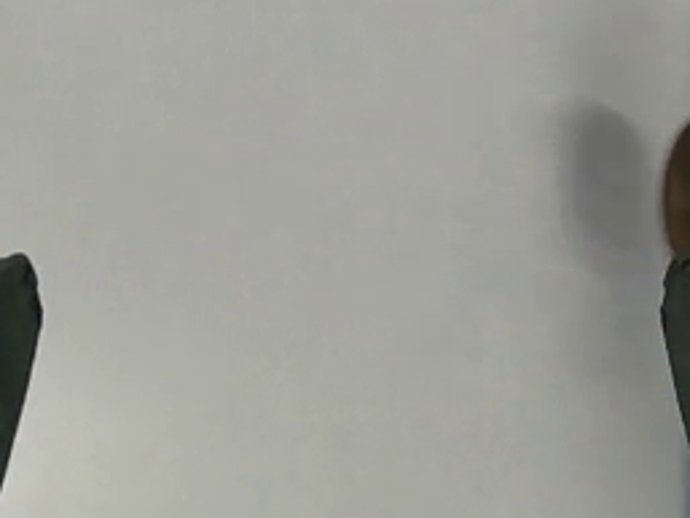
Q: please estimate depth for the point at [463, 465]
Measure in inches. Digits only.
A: 18.7
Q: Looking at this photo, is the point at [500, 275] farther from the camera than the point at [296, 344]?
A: yes
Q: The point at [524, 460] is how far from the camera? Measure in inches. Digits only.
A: 19.8
